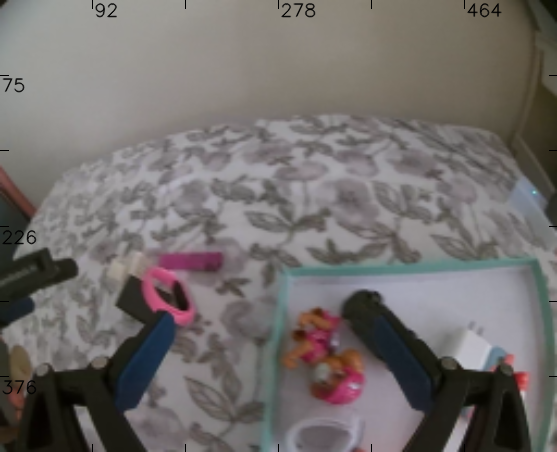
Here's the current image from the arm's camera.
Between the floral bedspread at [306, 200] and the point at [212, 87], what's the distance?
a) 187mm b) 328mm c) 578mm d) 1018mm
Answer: b
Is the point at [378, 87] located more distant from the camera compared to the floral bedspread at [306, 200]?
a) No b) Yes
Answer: b
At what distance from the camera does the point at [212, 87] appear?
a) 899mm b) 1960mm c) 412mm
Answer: c
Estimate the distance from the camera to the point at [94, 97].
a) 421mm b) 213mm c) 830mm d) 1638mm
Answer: a
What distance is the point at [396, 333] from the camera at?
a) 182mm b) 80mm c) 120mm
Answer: b
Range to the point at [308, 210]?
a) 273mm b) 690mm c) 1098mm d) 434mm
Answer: a
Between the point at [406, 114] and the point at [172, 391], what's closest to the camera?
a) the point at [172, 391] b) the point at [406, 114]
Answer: a
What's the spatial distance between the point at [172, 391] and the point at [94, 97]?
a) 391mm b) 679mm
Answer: b
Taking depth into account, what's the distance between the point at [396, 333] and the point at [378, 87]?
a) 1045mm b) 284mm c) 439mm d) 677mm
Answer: c
